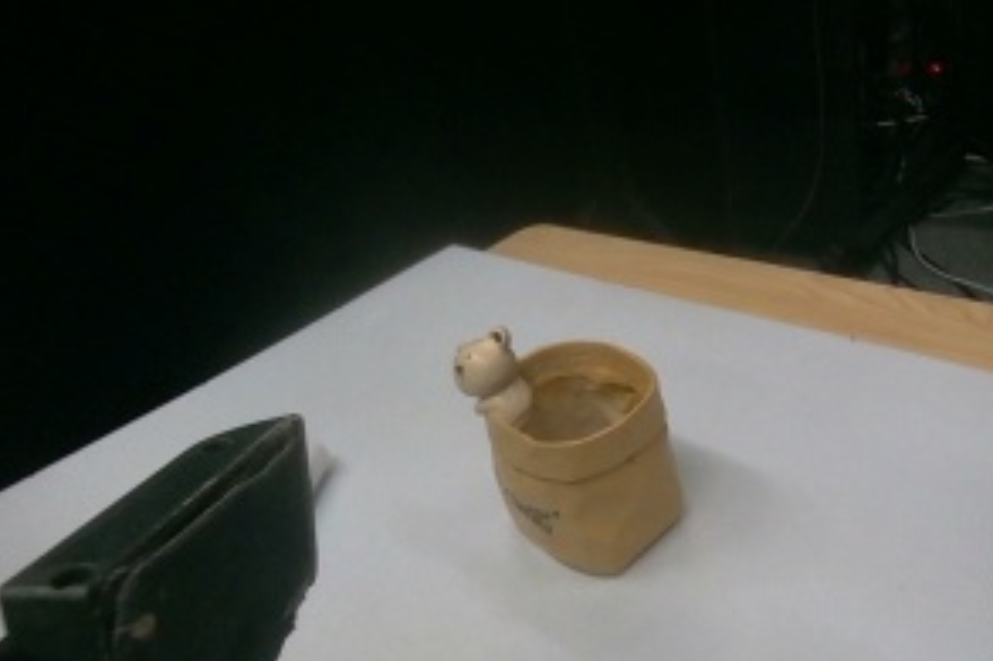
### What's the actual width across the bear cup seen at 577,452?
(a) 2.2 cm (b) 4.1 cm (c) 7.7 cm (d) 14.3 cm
(c)

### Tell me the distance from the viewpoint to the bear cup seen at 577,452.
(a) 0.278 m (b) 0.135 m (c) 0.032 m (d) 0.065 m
(a)

